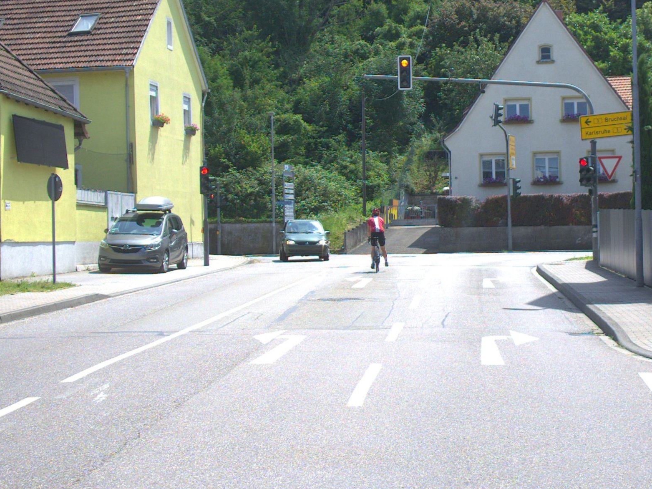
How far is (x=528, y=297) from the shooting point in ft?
85.8

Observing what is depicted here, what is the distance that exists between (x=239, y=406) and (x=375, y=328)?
8521 mm

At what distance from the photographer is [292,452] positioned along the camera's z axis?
933cm

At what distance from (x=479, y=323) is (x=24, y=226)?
16645 mm

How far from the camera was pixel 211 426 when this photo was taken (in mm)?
10519

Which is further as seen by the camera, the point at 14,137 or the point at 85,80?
the point at 85,80

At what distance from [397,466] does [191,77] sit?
41473mm

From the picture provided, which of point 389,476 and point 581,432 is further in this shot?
point 581,432

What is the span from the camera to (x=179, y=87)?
4807 centimetres

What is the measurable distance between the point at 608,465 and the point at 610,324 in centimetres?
1190

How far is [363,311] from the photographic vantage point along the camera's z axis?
2321 cm

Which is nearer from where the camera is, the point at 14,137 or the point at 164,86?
the point at 14,137

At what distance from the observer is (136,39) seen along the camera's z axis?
45338 mm

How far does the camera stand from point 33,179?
115 feet

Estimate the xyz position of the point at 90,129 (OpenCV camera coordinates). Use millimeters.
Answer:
(-6515, -3150, 39591)

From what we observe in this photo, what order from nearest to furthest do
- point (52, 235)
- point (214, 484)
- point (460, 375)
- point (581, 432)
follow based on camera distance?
1. point (214, 484)
2. point (581, 432)
3. point (460, 375)
4. point (52, 235)

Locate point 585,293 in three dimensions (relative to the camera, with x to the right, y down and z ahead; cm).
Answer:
(470, 88, 2587)

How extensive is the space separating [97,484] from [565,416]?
4.17 meters

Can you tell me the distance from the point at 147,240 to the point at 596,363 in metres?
24.5

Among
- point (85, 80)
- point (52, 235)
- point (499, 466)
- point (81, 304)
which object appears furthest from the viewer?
point (85, 80)

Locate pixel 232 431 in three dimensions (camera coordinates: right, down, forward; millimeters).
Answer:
(-667, 1323, 10211)

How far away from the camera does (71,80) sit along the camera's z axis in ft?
148

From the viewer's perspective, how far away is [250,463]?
9.00 meters
